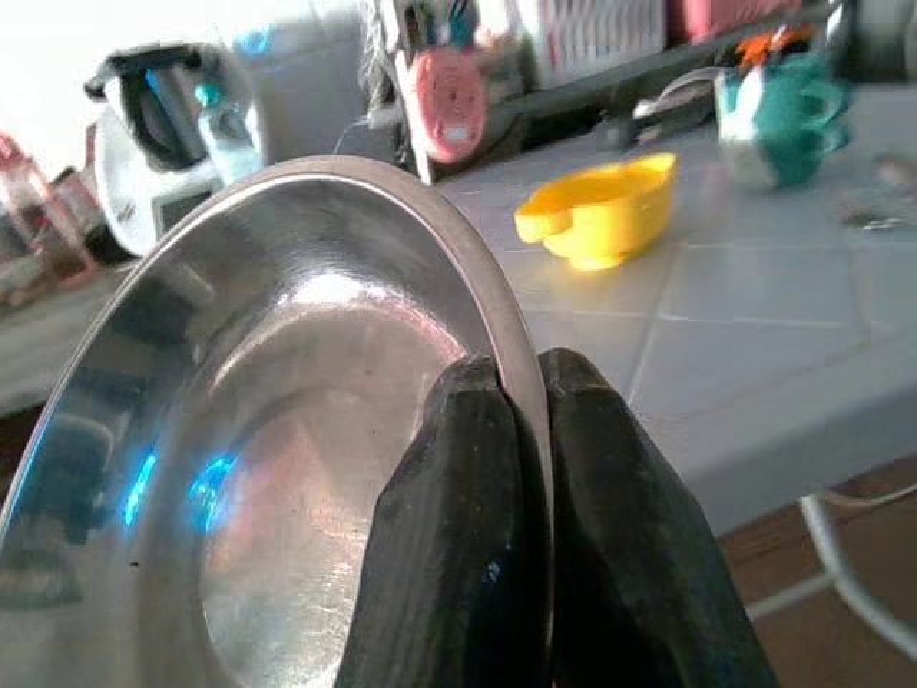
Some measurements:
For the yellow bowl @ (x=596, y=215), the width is 11.1 centimeters.
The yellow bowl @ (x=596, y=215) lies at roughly 39.2 centimeters from the camera.
